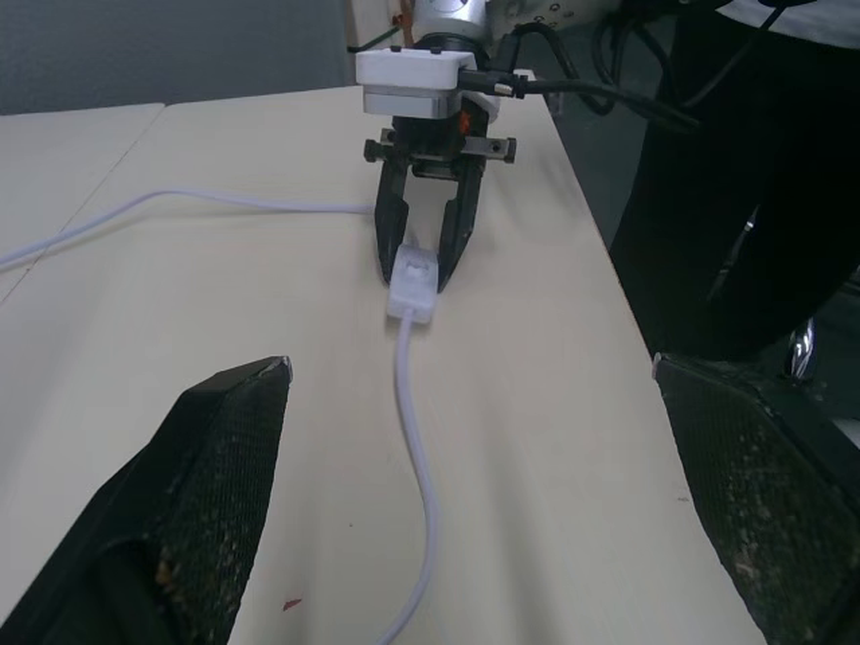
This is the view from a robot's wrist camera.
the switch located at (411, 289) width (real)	1.0 inches
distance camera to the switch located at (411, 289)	11.3 inches
